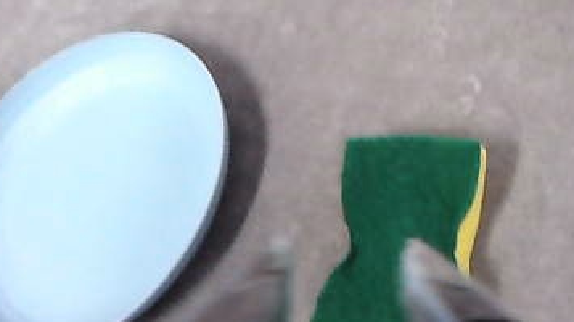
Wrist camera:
(1) Suppose the image is cut in two down the middle and only the right piece is saved. Is the sponge in the saved piece?
(A) yes
(B) no
Solution: A
(2) Which direction, right or left, would a camera pan that heads toward the sponge?
(A) left
(B) right
Solution: B
